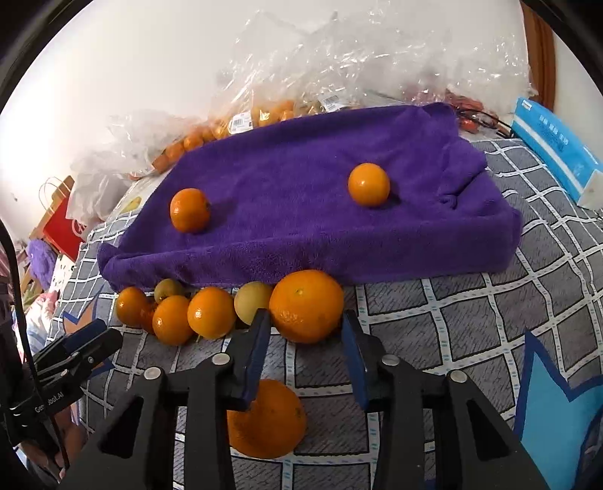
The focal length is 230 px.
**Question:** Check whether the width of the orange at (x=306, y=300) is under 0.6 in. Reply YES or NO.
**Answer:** NO

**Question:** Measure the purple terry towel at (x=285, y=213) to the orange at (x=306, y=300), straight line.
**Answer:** 3.9 in

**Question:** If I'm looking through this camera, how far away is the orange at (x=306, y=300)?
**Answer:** 4.3 in

